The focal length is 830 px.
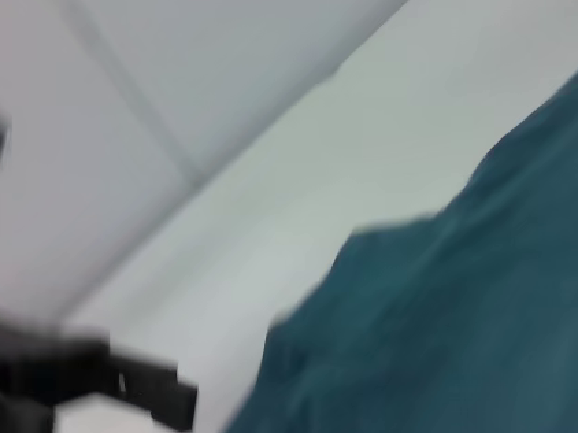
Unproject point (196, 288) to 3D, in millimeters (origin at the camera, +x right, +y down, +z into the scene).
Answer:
(-79, 61, 709)

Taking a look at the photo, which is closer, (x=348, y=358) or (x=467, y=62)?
(x=348, y=358)

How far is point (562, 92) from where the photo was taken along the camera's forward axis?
56.0 centimetres

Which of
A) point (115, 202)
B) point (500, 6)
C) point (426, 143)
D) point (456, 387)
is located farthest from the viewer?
point (115, 202)

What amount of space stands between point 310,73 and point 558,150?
45.4cm

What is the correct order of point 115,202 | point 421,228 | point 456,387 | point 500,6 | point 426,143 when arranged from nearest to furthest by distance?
point 456,387, point 421,228, point 426,143, point 500,6, point 115,202

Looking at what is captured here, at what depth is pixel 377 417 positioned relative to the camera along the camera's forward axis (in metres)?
0.433

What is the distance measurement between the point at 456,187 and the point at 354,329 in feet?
0.430

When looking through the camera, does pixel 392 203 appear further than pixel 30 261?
No

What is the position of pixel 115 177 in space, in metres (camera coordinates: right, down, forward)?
(-0.181, -0.041, 0.866)

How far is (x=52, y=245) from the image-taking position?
0.852 meters

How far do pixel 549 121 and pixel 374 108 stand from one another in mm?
235

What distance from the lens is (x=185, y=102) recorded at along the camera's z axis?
88.0cm

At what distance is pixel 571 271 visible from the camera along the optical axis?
1.406 feet

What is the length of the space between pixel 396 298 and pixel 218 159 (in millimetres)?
450

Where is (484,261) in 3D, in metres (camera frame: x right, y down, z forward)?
(0.111, 0.025, 0.476)

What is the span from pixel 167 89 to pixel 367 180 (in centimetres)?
30.3

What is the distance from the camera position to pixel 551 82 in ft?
1.958

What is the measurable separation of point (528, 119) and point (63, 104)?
0.475 metres

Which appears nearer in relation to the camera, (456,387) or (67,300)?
(456,387)

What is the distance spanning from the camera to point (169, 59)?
0.864 meters

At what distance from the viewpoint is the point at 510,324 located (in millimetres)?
427

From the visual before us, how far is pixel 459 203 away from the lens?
524mm
